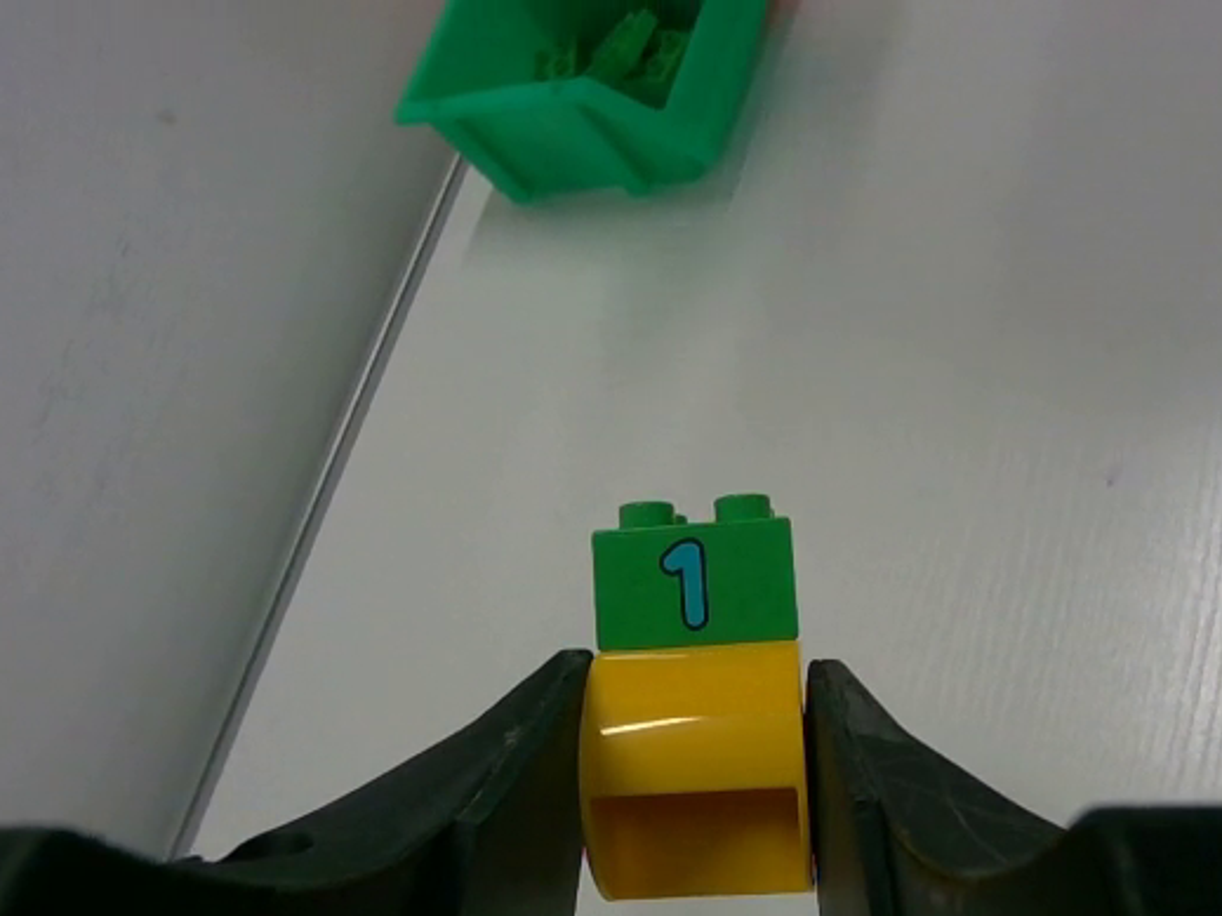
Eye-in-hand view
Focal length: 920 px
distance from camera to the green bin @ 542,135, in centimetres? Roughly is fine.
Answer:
47 centimetres
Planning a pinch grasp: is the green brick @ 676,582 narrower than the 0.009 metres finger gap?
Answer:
No
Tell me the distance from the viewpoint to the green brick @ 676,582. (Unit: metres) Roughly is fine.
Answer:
0.15 metres
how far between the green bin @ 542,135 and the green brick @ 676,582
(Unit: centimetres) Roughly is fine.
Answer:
40 centimetres
